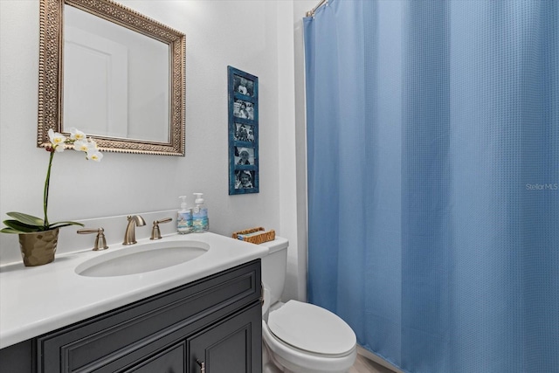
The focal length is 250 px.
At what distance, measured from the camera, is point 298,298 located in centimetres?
170

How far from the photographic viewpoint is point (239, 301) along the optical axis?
32.8 inches

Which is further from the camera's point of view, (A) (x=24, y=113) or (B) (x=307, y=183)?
(B) (x=307, y=183)

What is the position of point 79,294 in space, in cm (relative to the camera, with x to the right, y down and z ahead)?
(-46, 25, 57)

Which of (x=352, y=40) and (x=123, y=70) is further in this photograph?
(x=352, y=40)

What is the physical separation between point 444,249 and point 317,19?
1.44 metres

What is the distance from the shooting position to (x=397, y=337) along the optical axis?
1.20m

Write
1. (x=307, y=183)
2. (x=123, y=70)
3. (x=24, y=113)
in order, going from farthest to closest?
(x=307, y=183) → (x=123, y=70) → (x=24, y=113)

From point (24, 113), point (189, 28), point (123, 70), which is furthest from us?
point (189, 28)

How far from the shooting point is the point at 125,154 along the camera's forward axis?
3.42 ft

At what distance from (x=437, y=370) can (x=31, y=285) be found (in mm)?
1448

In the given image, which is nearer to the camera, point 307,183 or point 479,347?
point 479,347

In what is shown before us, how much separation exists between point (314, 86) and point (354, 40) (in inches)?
13.1

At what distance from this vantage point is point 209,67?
1331mm

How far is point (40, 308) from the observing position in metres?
0.51

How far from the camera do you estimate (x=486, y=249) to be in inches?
35.4

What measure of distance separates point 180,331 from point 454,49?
4.41 ft

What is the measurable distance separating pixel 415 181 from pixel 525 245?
41 cm

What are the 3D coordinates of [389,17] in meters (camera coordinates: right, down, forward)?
(0.51, -0.79, 1.17)

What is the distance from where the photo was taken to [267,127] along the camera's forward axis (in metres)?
1.68

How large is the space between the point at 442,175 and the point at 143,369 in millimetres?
1184

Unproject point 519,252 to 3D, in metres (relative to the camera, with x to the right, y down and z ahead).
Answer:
(0.79, 0.22, 0.83)

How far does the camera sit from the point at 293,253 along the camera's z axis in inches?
67.8
